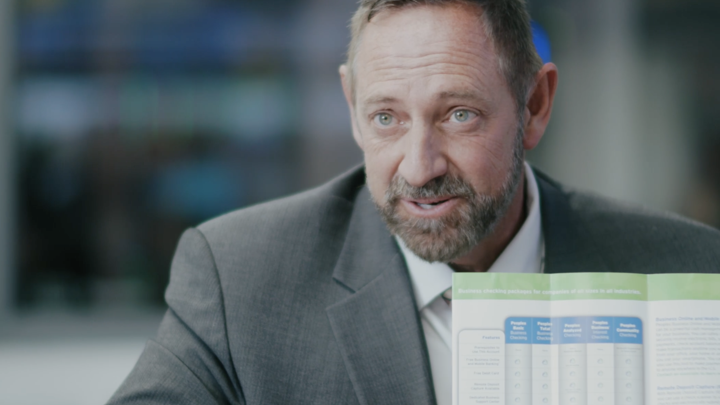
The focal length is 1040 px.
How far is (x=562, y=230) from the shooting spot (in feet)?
5.35

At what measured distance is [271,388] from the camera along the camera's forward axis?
1463 mm

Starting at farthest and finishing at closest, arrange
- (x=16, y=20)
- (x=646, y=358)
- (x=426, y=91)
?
(x=16, y=20), (x=426, y=91), (x=646, y=358)

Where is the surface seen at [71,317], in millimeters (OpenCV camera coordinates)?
(-1076, 430, 3919)

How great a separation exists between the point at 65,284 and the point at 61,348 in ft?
0.96

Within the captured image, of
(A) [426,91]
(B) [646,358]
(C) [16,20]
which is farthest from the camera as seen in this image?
(C) [16,20]

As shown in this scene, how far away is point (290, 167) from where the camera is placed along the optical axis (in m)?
4.09

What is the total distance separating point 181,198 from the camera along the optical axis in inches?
159

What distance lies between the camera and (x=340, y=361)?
1.48m

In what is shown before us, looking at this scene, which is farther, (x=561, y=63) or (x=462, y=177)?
(x=561, y=63)

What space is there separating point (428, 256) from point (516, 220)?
228 millimetres

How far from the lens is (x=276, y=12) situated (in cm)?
407

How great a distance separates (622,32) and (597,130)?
1.33 feet

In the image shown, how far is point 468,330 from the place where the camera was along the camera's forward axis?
1.16 m

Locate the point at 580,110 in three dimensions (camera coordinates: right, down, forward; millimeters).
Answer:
(890, -373, 4166)

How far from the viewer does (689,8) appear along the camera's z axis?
166 inches

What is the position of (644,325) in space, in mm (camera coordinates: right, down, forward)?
(320, 139, 1157)

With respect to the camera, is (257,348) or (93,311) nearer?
(257,348)

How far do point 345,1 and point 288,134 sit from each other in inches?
22.2

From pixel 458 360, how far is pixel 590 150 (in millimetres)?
3144

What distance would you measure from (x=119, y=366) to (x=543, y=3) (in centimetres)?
216

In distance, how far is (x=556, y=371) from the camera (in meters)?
1.15

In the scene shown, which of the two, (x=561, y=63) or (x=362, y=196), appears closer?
(x=362, y=196)
